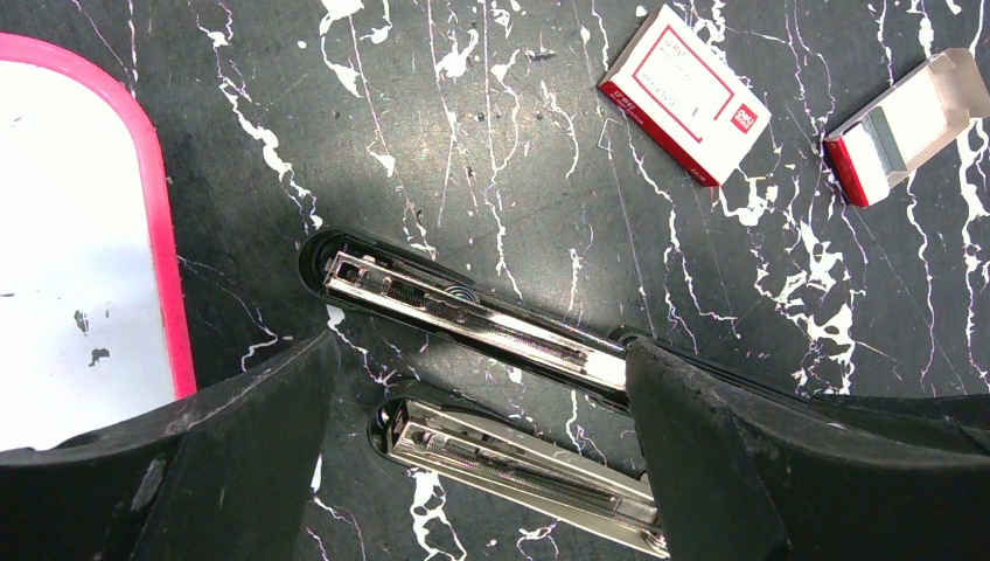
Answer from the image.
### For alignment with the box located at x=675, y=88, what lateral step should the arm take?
80 mm to the right

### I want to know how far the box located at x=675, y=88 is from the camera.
~206 mm

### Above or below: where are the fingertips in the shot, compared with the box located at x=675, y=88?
below

